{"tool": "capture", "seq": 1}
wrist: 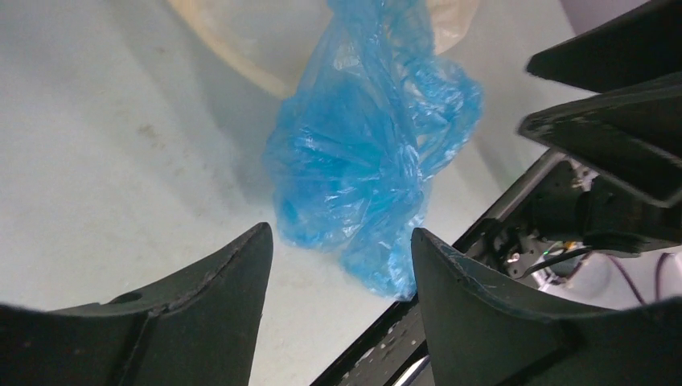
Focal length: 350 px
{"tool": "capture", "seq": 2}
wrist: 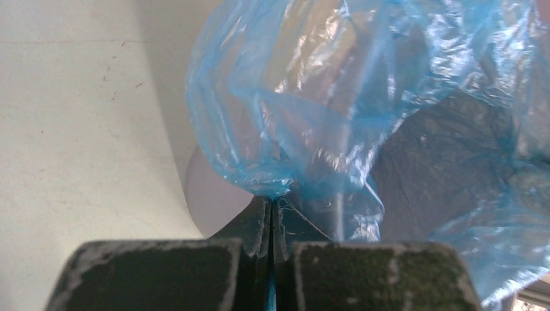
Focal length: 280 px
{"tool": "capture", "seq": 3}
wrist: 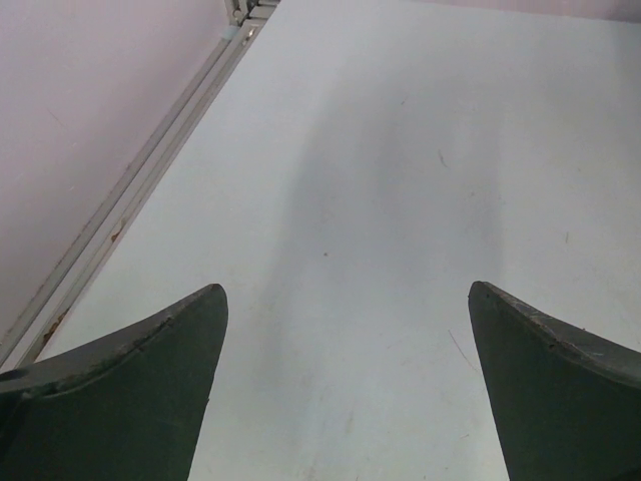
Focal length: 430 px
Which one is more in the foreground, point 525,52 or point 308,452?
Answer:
point 308,452
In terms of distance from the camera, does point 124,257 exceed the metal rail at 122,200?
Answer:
no
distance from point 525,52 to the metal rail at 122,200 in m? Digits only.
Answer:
0.389
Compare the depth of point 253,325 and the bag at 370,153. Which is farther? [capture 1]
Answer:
bag at 370,153
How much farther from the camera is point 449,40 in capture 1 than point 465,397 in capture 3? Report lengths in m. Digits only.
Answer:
0.138
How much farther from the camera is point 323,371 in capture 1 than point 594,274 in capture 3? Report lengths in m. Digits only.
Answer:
0.068
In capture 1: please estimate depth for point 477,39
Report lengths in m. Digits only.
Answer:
0.448
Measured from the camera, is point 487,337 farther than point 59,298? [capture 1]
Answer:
no
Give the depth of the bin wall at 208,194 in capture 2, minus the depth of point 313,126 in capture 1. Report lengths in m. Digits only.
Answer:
0.098
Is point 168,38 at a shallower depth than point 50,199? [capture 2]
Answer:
no
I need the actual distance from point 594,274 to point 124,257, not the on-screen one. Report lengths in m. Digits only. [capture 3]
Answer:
0.313
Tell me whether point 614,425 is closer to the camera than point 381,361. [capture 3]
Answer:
yes
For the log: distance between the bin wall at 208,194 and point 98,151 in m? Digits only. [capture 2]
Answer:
0.134
